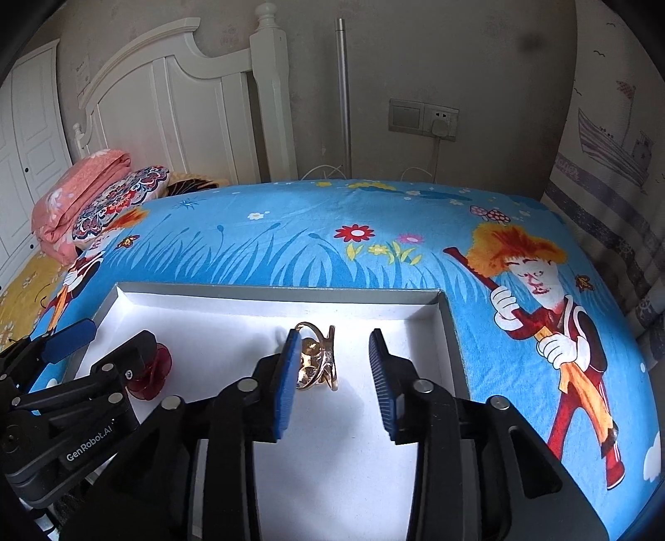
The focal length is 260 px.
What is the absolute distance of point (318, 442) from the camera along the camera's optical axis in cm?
12.4

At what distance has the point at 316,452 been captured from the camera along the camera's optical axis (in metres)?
0.119

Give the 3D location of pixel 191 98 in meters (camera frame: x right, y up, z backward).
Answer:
(-0.452, 0.559, -0.576)

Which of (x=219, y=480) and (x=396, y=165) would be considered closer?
(x=219, y=480)

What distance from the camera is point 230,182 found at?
766mm

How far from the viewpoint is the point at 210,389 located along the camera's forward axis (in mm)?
146

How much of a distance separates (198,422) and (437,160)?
2.306 feet

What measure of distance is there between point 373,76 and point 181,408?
2.272 feet

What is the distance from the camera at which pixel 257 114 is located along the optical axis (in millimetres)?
602

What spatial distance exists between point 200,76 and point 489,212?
2.734ft

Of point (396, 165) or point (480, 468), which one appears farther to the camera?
point (396, 165)

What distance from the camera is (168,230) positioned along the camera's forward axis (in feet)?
0.975

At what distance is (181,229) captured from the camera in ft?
0.975

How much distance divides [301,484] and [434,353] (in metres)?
0.117

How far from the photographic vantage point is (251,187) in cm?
36.1

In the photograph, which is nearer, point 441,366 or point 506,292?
point 441,366

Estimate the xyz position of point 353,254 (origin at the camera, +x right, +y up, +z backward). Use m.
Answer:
(0.018, 0.020, -0.246)
